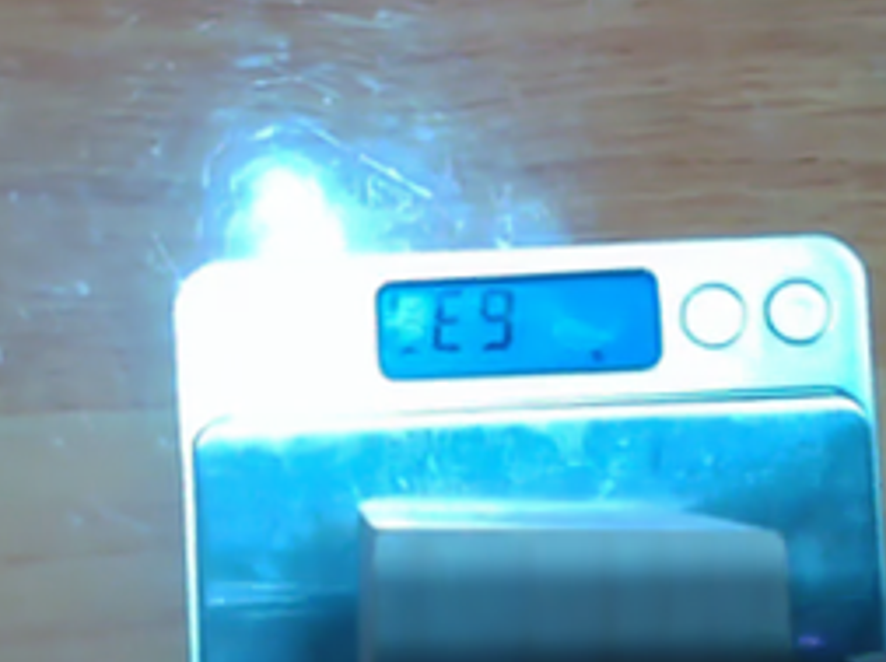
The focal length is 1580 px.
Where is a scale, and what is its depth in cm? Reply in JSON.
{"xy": [537, 450], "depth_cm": 24.0}
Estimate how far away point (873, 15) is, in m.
0.256
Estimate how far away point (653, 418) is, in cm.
24.0
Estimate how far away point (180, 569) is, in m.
0.254
